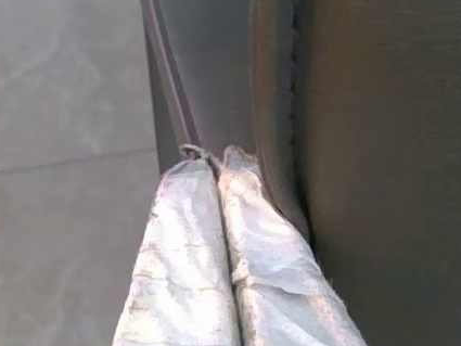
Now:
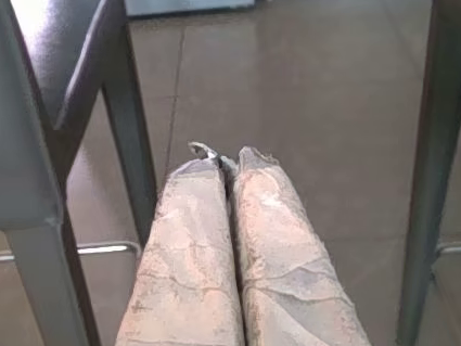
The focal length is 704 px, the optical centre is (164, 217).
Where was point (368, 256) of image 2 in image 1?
[147, 169]
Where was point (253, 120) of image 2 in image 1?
[38, 15]
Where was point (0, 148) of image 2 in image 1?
out of view
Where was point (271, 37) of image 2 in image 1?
out of view
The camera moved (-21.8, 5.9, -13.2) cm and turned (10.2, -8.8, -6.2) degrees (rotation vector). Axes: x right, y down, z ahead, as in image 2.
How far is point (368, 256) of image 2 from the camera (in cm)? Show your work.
Same point in image 1: (147, 169)
Lens distortion: small
Without the rotation = (147, 169) rotated by (-10.2, 8.8, 6.2) degrees = (254, 299)
Shift in x = 254 - 368 = -114 px
Pixels from centre = 254 - 164 = 90 px
Depth = (focal length · move right - pixels from centre · move ahead) / shift = (704 · (-21.8) - 90 · (-13.2)) / (-114) = (-15347.2 - (-1188)) / (-114) = -14159.2 / (-114) = 124.2 cm
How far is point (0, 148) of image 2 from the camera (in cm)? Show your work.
Same point in image 1: out of view, so can't triangulate
Depth by eye ≈ 45.4 cm
